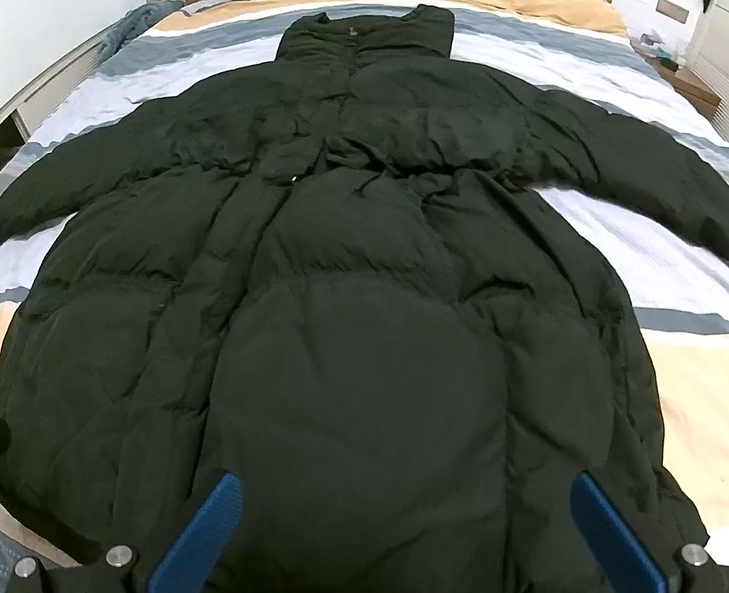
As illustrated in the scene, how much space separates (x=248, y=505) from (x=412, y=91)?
483mm

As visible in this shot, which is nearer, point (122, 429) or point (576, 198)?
point (122, 429)

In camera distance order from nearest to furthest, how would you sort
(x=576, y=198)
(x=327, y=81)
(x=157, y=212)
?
(x=157, y=212) → (x=576, y=198) → (x=327, y=81)

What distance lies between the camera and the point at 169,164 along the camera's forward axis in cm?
35.2

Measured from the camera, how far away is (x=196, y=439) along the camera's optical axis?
0.598 ft

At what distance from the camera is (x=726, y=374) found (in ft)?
0.76

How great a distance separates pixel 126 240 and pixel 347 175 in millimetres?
180

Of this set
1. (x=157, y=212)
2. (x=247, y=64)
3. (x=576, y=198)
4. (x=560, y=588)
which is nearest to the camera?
(x=560, y=588)

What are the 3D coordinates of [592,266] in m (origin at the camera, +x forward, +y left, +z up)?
(0.250, -0.164, 0.028)

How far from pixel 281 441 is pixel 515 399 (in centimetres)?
12.1

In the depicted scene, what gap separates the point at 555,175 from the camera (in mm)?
357

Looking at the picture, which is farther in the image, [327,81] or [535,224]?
[327,81]

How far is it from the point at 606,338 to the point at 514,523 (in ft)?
0.46

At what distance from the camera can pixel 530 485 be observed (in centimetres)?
15.9

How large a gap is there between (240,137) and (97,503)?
0.34 m

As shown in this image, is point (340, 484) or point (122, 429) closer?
point (340, 484)

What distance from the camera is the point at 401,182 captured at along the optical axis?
321 mm

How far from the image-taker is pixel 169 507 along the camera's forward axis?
6.22 inches

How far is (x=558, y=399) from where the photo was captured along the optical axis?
0.596ft

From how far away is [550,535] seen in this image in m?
0.14

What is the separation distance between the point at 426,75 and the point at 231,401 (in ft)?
1.54

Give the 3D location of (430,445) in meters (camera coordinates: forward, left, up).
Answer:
(0.168, -0.030, -0.068)

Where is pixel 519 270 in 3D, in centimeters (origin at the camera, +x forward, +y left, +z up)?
(23.7, -9.9, 1.9)
